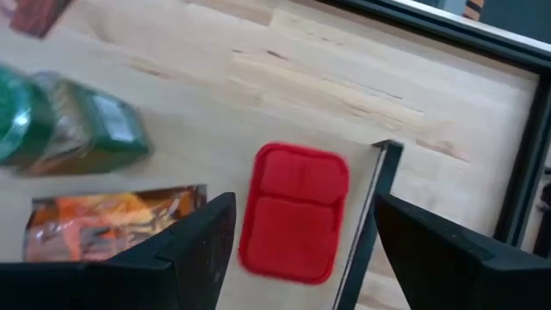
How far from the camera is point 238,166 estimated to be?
217 millimetres

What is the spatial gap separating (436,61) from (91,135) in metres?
0.405

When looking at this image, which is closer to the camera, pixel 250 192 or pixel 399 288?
pixel 250 192

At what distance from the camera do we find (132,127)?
0.658ft

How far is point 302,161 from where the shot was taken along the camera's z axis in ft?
0.446

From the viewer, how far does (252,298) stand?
21.2 cm

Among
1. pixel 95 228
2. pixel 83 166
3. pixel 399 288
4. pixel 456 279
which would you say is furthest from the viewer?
pixel 399 288

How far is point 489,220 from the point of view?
0.366 meters

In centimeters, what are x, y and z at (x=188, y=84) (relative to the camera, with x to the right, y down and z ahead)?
(-12.2, -9.5, 37.0)

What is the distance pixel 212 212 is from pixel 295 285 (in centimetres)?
15.6

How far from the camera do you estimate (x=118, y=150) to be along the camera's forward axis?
6.83 inches

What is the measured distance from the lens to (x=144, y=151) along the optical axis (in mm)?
207

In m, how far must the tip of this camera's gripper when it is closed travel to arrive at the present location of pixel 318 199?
0.027

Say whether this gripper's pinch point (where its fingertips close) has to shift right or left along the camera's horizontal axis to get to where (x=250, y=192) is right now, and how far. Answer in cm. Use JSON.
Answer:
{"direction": "left", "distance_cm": 2.6}

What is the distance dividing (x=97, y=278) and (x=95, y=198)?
0.205m

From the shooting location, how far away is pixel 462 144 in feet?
1.218

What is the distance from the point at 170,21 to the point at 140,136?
23.9 centimetres

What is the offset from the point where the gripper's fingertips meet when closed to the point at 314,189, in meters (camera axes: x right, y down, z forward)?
(0.006, -0.002, 0.026)

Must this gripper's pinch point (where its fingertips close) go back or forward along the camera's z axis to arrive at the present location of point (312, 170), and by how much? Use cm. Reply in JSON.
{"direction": "forward", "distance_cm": 2.7}

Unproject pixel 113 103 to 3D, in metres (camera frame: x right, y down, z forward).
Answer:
(-0.116, -0.036, 0.191)

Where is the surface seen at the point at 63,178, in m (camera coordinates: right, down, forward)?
(-0.169, 0.018, 0.214)

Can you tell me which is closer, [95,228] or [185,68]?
[95,228]

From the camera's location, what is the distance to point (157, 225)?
0.679 feet

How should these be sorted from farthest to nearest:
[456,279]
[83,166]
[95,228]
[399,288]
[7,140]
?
[399,288] > [95,228] > [83,166] > [7,140] > [456,279]

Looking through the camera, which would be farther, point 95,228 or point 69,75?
point 69,75

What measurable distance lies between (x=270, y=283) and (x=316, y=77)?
264 mm

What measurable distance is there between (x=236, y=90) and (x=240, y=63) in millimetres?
38
